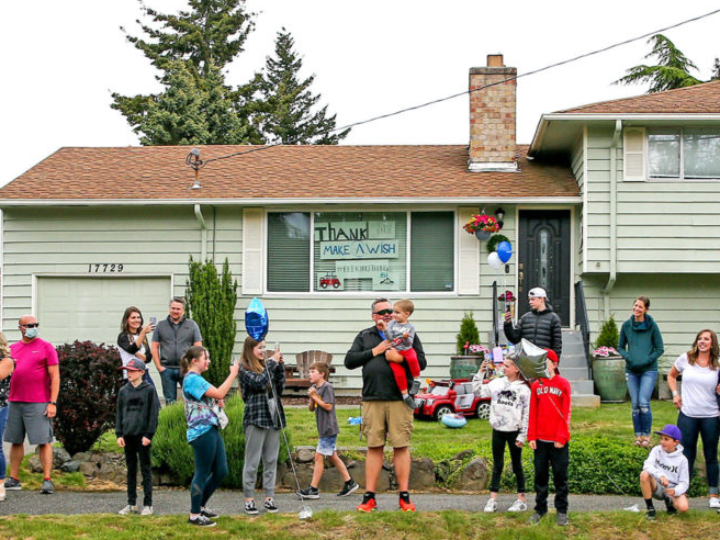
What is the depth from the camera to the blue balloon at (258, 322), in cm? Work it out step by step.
Edge pixels: (256, 297), (256, 340)
True span across the view ≈ 38.1 cm
Span in the image = 340 - 297 = 43 px
Focal length ≈ 1150 px
Depth = focal length · true span / span in the image = 1150 · 38.1 / 43 = 1019.0 cm
